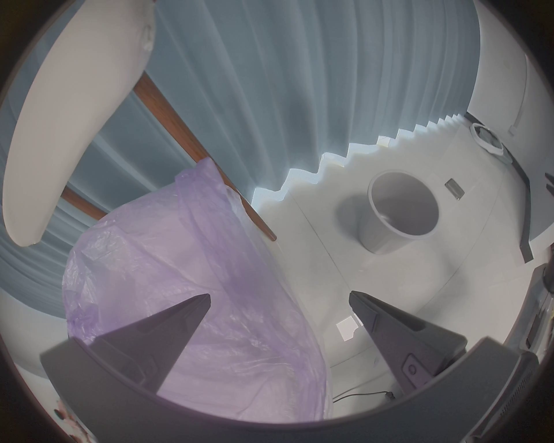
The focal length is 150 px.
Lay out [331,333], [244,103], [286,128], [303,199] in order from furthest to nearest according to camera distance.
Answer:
[303,199] > [286,128] > [331,333] > [244,103]

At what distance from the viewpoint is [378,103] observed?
1.594 feet

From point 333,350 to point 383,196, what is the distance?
1.866 ft

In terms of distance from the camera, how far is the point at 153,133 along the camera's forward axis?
13.31 inches

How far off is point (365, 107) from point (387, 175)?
1.412 feet

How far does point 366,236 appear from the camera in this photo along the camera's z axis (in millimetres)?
466

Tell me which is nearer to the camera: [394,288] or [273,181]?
[394,288]

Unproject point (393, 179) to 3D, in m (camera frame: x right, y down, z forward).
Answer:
(0.375, -0.138, 0.396)

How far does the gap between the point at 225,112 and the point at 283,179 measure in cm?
38.9

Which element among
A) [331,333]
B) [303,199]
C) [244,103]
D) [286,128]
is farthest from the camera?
[303,199]

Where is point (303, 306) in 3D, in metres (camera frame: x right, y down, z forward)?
(0.095, 0.304, 0.490)

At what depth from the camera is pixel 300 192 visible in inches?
28.04

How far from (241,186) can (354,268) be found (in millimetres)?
561

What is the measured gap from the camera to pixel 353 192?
64.1 cm

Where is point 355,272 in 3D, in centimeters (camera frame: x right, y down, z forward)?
(28.5, 18.4, 49.1)

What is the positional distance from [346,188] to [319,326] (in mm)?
595

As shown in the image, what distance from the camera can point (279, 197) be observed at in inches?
28.62

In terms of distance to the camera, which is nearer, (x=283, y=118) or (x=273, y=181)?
(x=283, y=118)

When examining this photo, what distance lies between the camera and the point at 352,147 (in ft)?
2.50

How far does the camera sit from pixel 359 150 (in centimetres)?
74.6

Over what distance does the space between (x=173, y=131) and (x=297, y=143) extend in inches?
20.29

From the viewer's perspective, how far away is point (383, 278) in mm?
452
